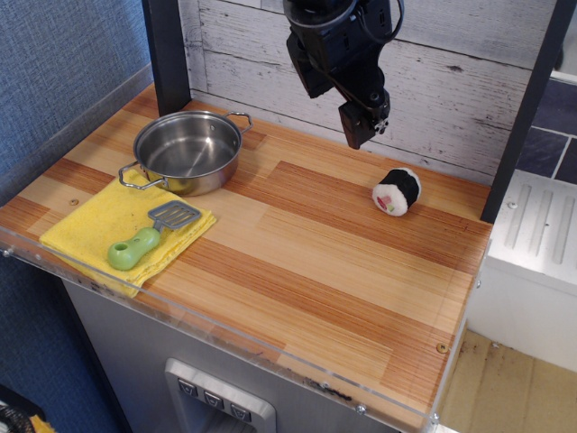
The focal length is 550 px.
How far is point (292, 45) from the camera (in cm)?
36.1
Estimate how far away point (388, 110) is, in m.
0.341
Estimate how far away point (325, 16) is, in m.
0.286
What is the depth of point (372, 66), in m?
0.322
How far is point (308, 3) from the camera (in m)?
0.284
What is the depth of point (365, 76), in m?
0.320
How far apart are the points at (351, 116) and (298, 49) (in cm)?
6.7
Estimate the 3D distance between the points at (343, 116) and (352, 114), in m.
0.009
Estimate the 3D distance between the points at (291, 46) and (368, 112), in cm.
7.4
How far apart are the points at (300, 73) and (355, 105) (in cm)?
6.5
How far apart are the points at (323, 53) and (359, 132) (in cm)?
5.7
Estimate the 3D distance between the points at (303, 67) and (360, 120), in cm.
6.6
